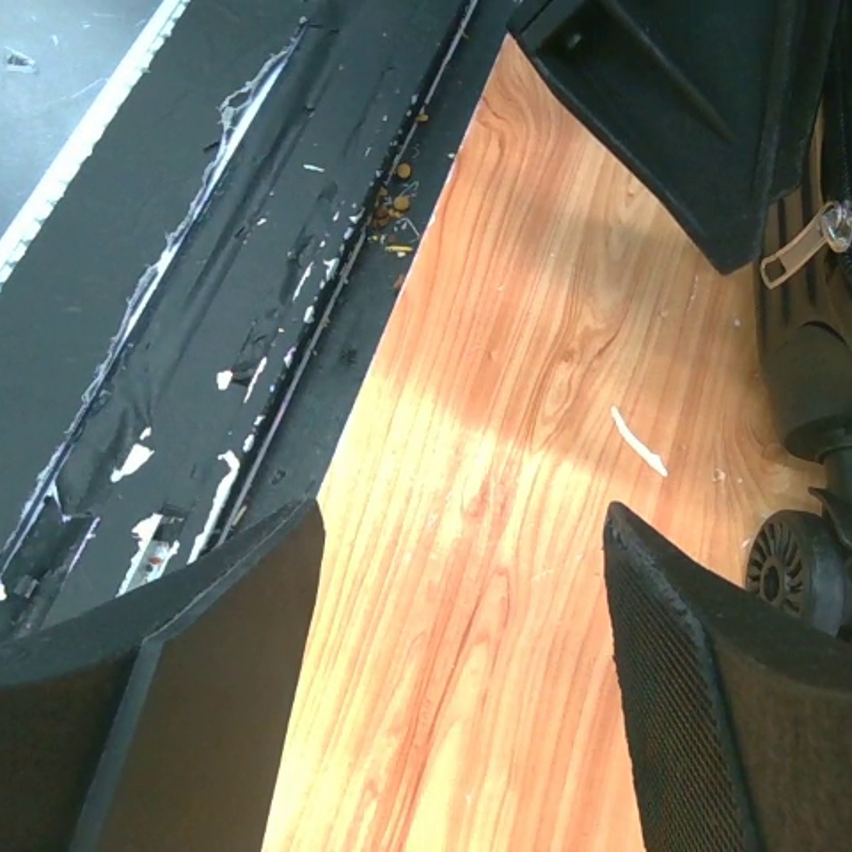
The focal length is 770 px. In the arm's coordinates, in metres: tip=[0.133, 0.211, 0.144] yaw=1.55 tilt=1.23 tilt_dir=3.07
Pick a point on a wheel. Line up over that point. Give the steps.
Wheel: pixel (840, 567)
Spot straight below the gripper: (415, 608)
Error right in the image ≈ 0.131 m
Error up in the image ≈ 0.008 m
Image right, in the arm's axes = (cos(yaw), sin(yaw)) = (cos(1.55), sin(1.55)) = (0.021, 1.000)
Image up, in the arm's axes = (-sin(yaw), cos(yaw)) = (-1.000, 0.021)
Move = error right · image right + error up · image up = 0.131 · (0.021, 1.000) + 0.008 · (-1.000, 0.021) = (-0.005, 0.131) m
Target = tip + move = (0.133, 0.211) + (-0.005, 0.131) = (0.128, 0.342) m
Distance to move = √((-0.005)² + 0.131²) = 0.131 m
Lined up before the move (within 0.02 m)? 0.131 ≥ 0.02, so no
